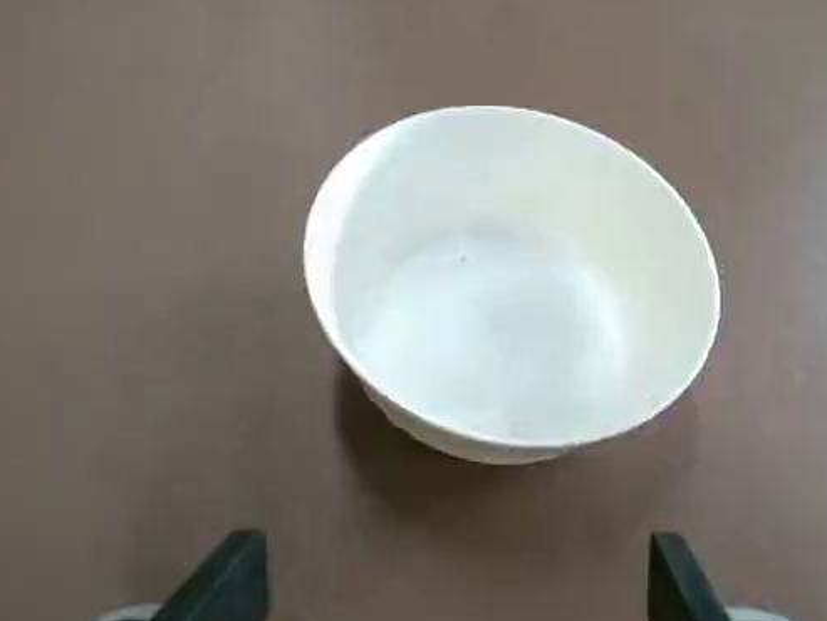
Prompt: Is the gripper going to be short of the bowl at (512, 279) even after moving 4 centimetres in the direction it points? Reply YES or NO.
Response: YES

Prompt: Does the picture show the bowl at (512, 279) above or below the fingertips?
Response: above

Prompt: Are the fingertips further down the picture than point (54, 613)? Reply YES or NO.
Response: NO

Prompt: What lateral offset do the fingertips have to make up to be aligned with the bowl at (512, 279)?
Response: right by 1.3 centimetres

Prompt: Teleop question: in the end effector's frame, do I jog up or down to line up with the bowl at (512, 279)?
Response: up

